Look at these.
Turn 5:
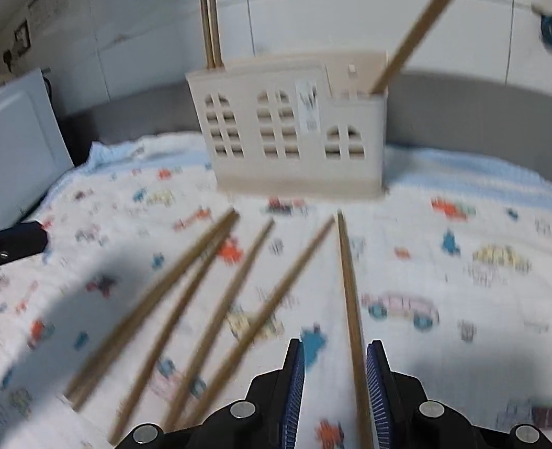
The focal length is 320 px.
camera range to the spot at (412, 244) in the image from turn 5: 25.4 centimetres
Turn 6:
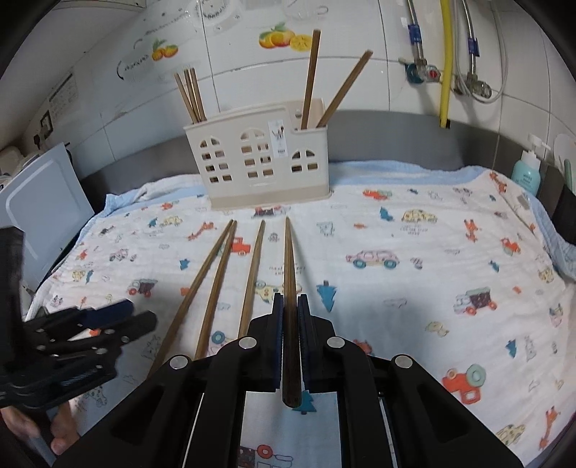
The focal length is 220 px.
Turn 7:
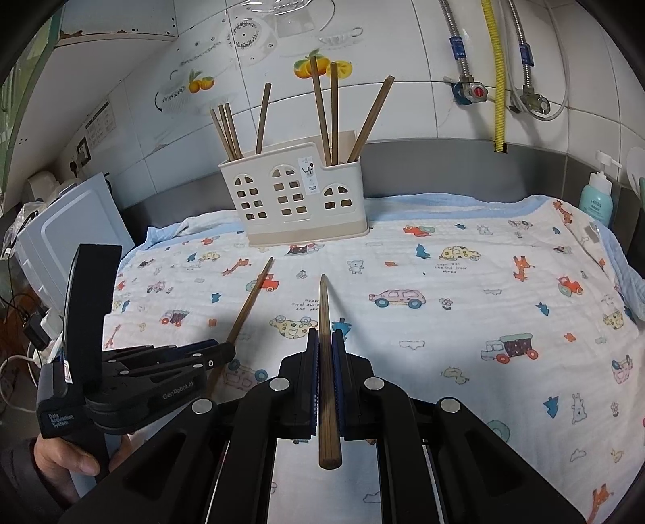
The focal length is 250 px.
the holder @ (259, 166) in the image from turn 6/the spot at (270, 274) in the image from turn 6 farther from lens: the holder @ (259, 166) in the image from turn 6
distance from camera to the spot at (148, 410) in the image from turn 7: 9.4 centimetres
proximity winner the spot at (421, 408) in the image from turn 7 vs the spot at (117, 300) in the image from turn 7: the spot at (421, 408) in the image from turn 7
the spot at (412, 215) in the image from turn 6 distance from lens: 26.6 centimetres
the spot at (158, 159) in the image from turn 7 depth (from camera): 46.4 centimetres
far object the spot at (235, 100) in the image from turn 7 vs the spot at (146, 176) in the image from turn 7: the spot at (146, 176) in the image from turn 7
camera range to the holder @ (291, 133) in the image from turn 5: 29.5 centimetres
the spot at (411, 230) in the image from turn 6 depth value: 24.5 centimetres
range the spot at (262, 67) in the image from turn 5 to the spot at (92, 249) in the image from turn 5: 27.1 centimetres
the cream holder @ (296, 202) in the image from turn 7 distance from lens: 32.6 centimetres
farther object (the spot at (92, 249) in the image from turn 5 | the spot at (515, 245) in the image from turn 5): the spot at (92, 249) in the image from turn 5
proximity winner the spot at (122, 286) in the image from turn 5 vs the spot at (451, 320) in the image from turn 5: the spot at (451, 320) in the image from turn 5
